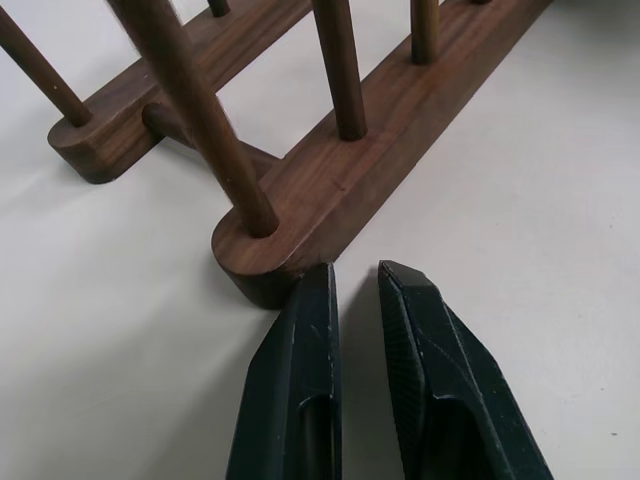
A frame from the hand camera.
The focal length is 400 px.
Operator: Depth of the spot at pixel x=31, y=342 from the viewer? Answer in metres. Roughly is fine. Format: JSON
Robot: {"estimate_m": 0.11}
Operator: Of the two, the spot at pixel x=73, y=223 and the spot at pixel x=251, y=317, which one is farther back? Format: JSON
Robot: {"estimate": "spot at pixel x=73, y=223"}
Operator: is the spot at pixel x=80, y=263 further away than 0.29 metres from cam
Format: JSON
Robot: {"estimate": false}
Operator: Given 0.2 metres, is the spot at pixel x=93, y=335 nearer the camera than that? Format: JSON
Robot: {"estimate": true}
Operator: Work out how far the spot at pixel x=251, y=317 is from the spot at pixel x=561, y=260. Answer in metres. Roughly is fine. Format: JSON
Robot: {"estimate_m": 0.08}
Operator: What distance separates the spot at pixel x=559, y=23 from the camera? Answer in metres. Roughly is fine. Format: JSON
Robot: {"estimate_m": 0.14}
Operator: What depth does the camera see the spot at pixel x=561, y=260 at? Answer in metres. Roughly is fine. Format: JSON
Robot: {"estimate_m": 0.10}
